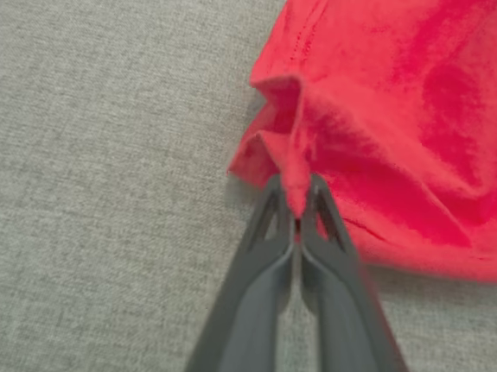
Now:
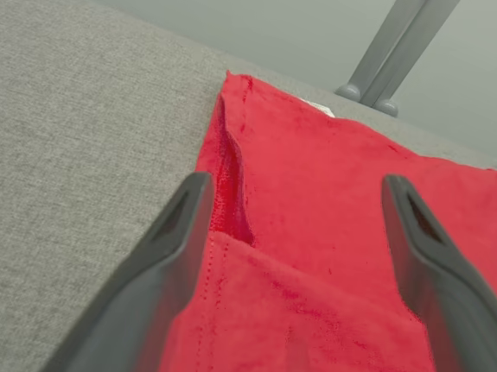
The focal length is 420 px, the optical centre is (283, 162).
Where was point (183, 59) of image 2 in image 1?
out of view
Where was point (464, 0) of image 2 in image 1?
out of view
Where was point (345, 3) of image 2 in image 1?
out of view
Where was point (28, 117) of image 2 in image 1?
out of view
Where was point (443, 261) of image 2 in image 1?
on the gripper
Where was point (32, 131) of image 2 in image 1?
out of view
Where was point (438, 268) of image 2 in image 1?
on the gripper
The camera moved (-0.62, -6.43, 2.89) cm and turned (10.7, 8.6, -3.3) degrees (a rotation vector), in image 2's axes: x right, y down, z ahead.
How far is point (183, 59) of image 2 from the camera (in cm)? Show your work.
Match in image 1: out of view, so can't triangulate
Depth by eye ≈ 27.6 cm
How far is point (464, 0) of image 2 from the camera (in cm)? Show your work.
Match in image 1: out of view, so can't triangulate
Depth by eye ≈ 55.4 cm
